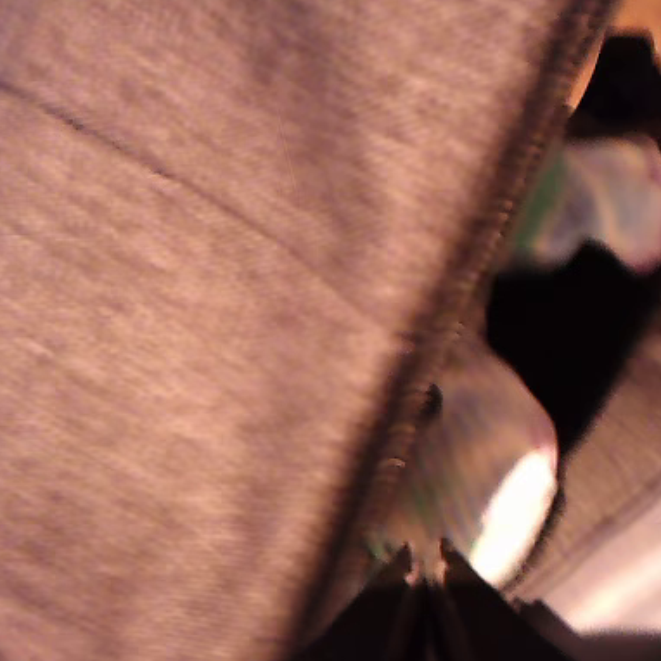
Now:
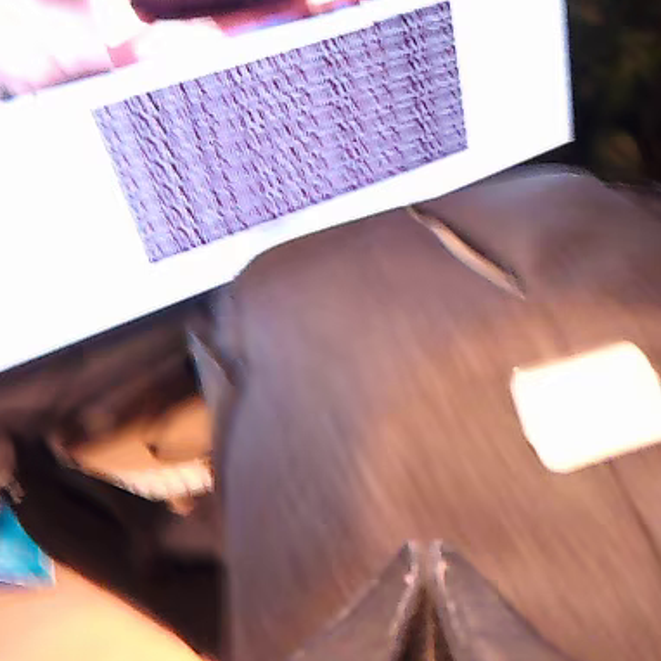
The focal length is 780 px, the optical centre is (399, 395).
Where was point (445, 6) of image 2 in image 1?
out of view
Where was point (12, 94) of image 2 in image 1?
out of view
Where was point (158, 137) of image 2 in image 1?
out of view
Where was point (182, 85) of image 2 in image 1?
out of view
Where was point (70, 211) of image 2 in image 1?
out of view
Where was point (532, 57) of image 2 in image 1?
out of view
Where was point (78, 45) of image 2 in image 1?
out of view
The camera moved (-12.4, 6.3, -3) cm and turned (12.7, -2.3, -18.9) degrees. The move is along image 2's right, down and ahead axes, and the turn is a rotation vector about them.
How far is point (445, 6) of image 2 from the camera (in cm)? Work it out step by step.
Same point in image 1: out of view, so can't triangulate
Depth by eye ≈ 57.4 cm
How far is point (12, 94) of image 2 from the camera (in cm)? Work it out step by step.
Same point in image 1: out of view, so can't triangulate
Depth by eye ≈ 45.1 cm
